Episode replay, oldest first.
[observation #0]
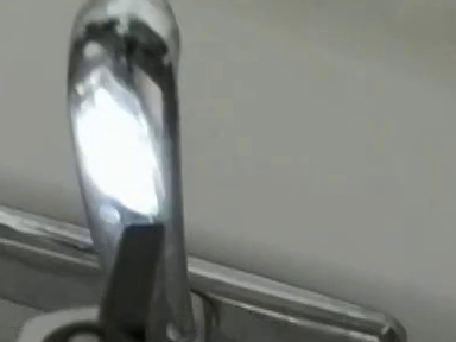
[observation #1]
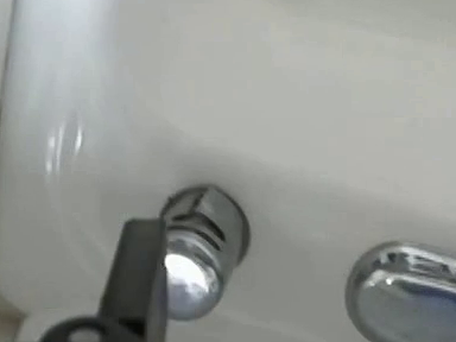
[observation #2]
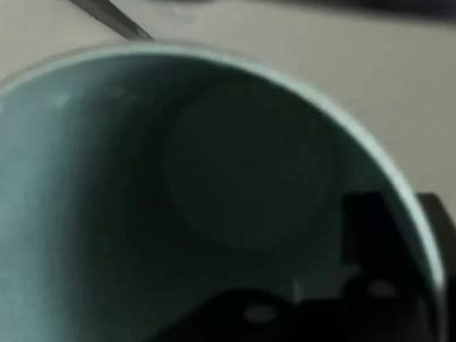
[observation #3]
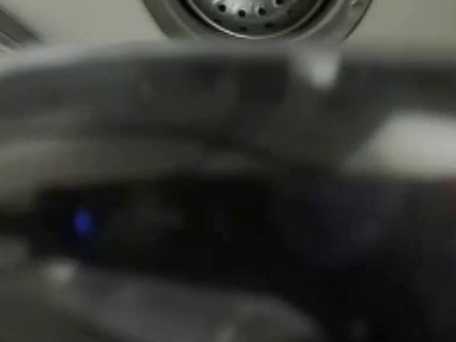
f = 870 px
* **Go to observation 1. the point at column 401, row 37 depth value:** 56 centimeters
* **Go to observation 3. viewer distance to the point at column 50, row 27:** 40 centimeters
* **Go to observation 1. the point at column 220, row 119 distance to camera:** 44 centimeters
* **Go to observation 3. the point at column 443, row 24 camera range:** 40 centimeters
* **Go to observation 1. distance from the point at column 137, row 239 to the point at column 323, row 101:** 37 centimeters
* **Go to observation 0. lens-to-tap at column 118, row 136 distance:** 23 centimeters
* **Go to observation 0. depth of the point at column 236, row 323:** 46 centimeters
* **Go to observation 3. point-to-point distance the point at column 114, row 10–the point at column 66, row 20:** 2 centimeters
